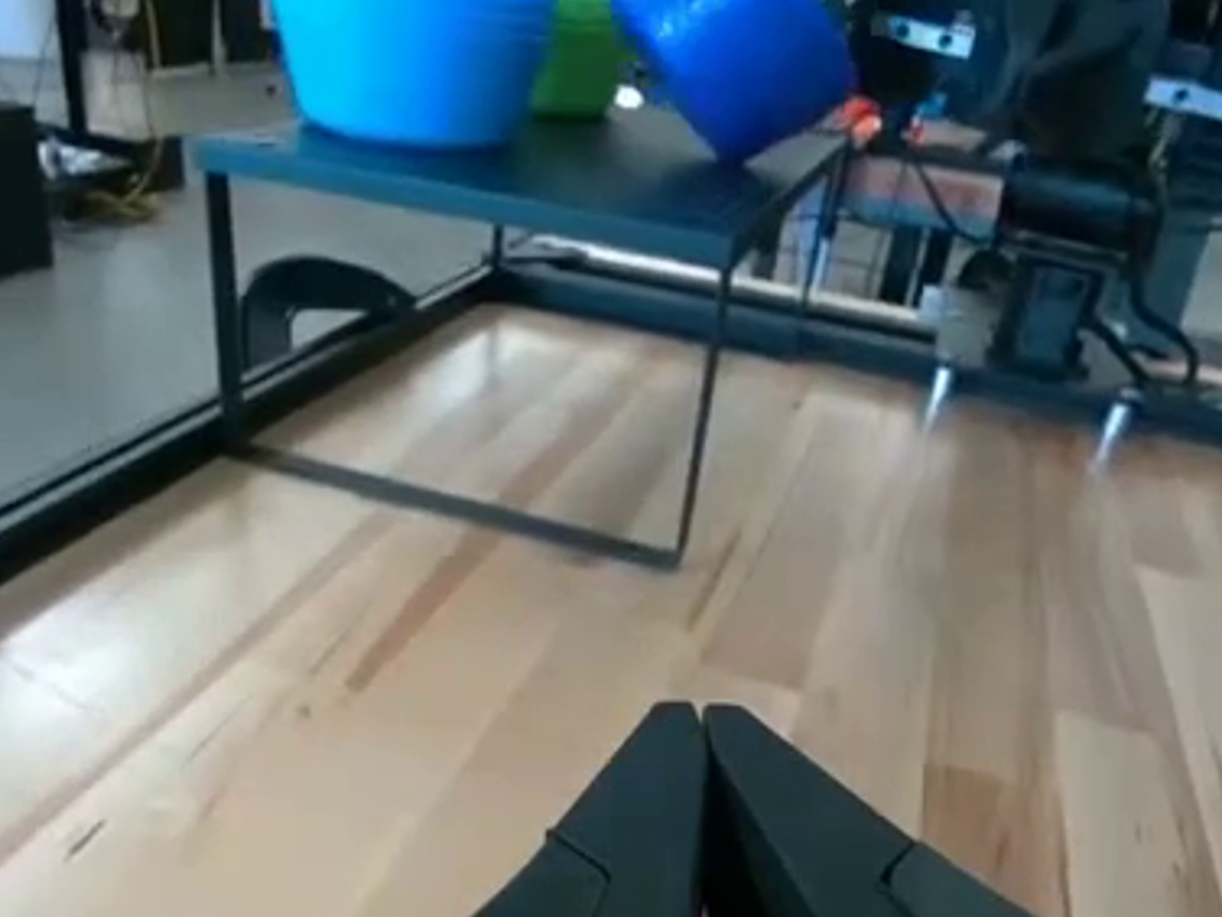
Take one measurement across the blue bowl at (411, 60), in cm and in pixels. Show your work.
Actual size ~ 10.4 cm
Opposite edges: (287, 66), (537, 66)
Apparent size = 537 - 287 = 250 px
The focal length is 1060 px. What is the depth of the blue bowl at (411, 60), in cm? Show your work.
Distance from the camera = focal length * actual size / apparent size = 1060 * 10.4 / 250 = 44.1 cm
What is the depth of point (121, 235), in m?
3.723
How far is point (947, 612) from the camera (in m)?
0.432
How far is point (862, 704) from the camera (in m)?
0.370
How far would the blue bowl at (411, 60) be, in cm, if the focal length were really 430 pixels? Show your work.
Distance from the camera = focal length * actual size / apparent size = 430 * 10.4 / 250 = 17.9 cm
